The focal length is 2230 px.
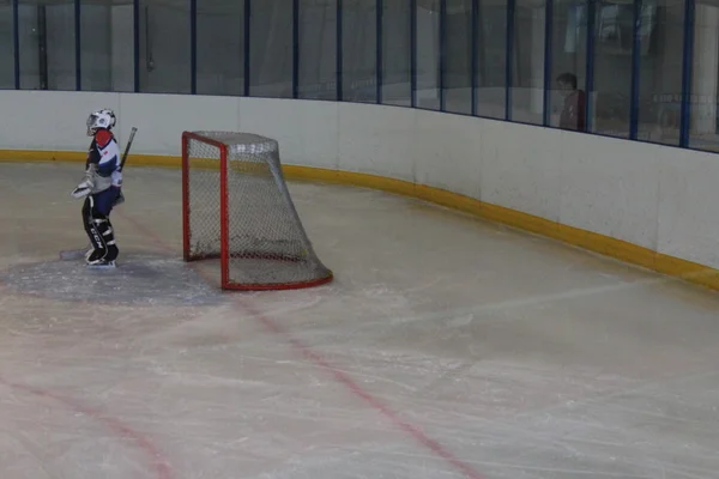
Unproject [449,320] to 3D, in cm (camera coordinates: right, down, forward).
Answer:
(53, 48, 1318)

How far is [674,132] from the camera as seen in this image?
15.4 m

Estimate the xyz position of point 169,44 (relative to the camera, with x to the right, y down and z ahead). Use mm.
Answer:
(-2317, -2376, 27200)

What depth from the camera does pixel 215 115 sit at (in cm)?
2552

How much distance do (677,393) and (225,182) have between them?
4.86 metres

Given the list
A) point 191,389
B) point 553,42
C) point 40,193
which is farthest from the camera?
point 40,193

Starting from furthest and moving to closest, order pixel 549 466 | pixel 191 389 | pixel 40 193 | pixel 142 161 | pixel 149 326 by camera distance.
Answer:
pixel 142 161 > pixel 40 193 > pixel 149 326 > pixel 191 389 > pixel 549 466

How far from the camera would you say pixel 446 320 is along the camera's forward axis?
13176 mm

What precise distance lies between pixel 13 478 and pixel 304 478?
111 cm

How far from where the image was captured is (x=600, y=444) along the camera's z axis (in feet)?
30.5

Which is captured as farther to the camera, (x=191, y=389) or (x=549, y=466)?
(x=191, y=389)

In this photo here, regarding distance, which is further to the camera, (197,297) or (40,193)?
(40,193)

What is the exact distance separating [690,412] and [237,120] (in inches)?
613

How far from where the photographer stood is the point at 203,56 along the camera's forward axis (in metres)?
26.5

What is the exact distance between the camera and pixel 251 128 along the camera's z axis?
82.3 feet

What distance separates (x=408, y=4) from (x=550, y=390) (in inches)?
491

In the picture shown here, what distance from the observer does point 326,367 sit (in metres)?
11.3

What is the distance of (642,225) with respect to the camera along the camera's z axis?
51.4 ft

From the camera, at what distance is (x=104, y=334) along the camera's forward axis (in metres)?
12.5

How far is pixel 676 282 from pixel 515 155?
4002mm

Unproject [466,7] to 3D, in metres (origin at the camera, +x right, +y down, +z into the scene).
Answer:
(1.00, -2.16, 20.80)

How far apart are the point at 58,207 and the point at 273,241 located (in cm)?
547

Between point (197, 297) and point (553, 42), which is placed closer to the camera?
point (197, 297)
